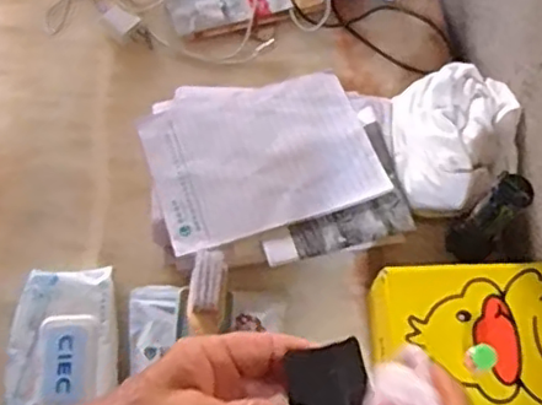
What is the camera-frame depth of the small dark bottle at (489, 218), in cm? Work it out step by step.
Edge pixels: (452, 259), (531, 184)
True span across the view ~ 11.9 cm
Span in the image = sqrt((531 - 452)**2 + (259 - 184)**2) = 109 px
Focal length ~ 710 px
Depth = focal length * true span / span in the image = 710 * 11.9 / 109 = 77.5 cm
